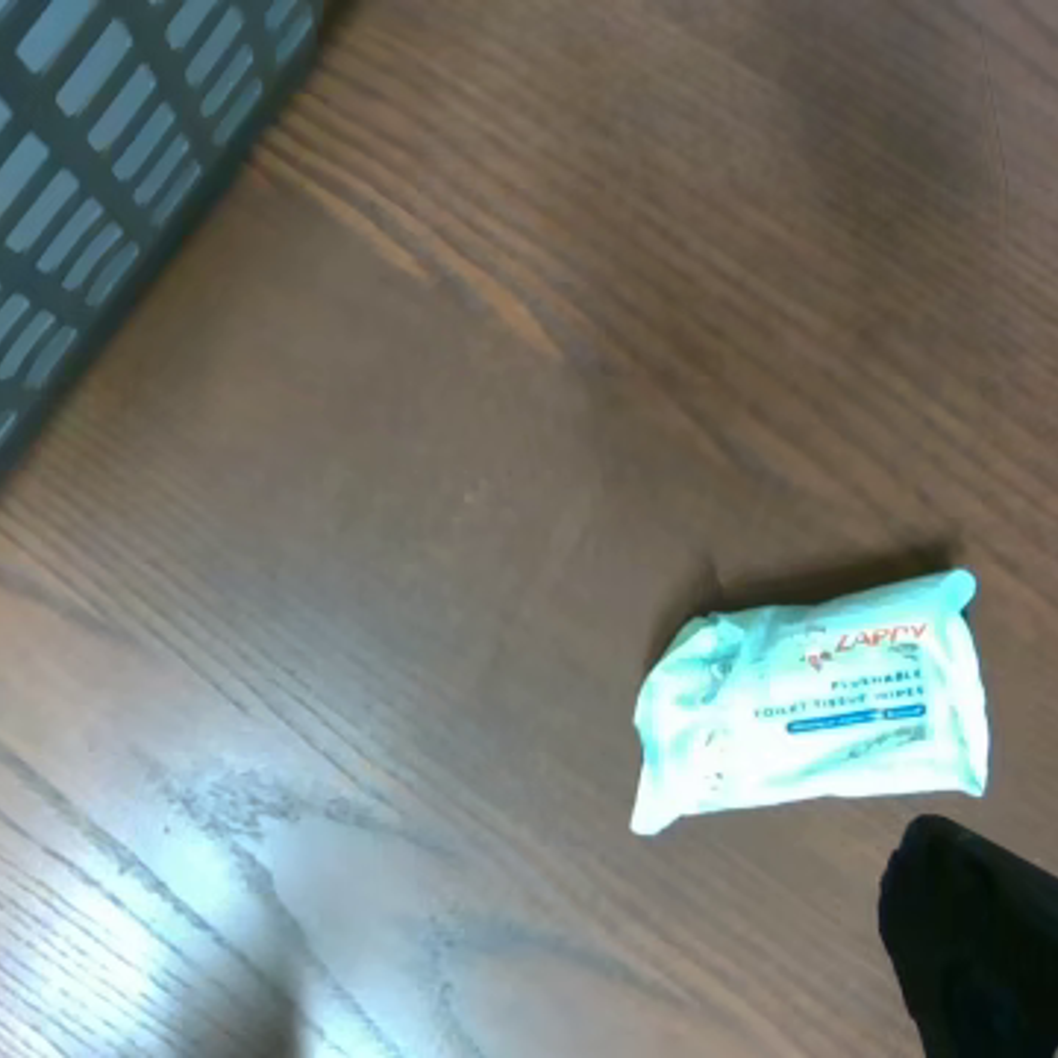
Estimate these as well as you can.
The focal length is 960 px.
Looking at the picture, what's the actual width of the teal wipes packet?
2.6 inches
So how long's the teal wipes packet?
4.7 inches
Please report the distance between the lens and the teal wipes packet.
13.3 inches
